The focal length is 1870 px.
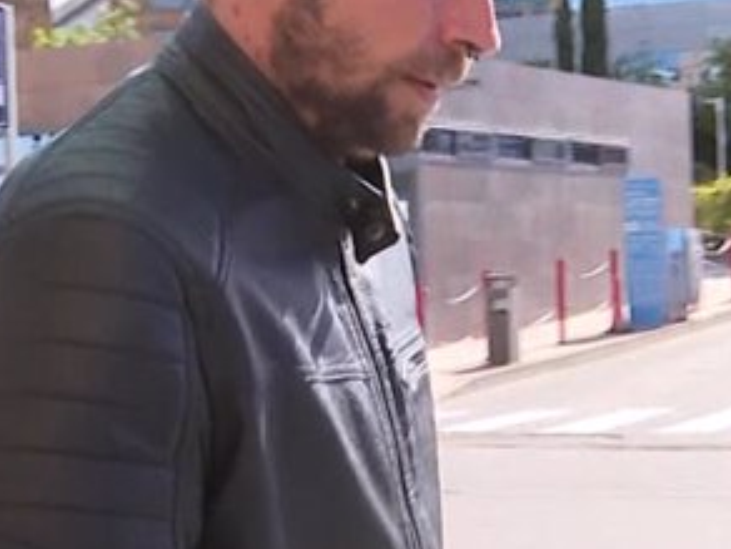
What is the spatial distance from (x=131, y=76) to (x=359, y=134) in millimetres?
249

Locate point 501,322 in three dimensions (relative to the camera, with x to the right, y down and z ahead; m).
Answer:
(1.71, 0.60, 23.44)

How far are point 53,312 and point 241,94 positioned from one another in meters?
0.33

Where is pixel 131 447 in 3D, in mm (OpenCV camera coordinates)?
(-199, 147, 1587)

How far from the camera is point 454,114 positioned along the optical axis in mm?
27385

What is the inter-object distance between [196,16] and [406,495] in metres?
0.53

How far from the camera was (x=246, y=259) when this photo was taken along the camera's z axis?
1.71 metres

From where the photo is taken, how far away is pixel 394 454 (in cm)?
184

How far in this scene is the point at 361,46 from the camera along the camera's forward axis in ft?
6.01

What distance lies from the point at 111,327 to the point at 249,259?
0.17m

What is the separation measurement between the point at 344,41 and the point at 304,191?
151 mm

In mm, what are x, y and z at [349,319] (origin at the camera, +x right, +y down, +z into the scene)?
(-16, 44, 1831)

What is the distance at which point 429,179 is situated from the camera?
26.8 meters

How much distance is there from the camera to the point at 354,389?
1.80 meters

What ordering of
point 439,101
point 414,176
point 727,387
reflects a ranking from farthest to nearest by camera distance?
point 414,176
point 727,387
point 439,101

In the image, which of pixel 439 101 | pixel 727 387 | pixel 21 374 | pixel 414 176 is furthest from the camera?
pixel 414 176

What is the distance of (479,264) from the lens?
28.4 metres

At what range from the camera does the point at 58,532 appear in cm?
157

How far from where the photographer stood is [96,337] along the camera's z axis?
63.0 inches

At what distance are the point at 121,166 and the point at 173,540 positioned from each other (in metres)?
0.34

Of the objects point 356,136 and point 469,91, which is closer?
point 356,136

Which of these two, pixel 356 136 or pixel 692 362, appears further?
pixel 692 362

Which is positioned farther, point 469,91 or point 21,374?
point 469,91
